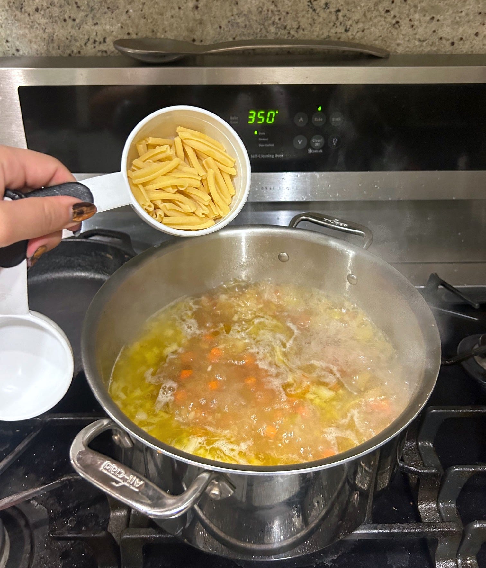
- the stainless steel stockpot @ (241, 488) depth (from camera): 428mm
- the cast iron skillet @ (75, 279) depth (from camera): 692mm
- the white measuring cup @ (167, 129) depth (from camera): 553mm
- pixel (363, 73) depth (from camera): 562mm
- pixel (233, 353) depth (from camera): 587mm
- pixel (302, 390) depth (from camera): 552mm
